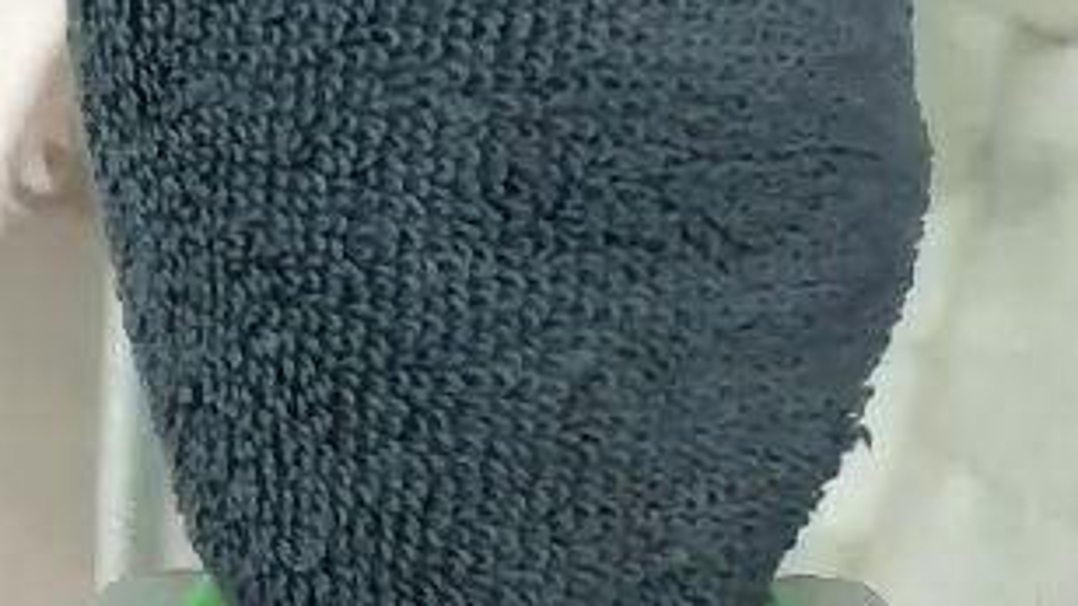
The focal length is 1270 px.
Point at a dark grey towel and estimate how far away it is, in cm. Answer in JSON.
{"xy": [495, 5], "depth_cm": 8.2}
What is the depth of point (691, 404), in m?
0.092
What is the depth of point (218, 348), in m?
0.089
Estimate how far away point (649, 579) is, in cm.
9.4
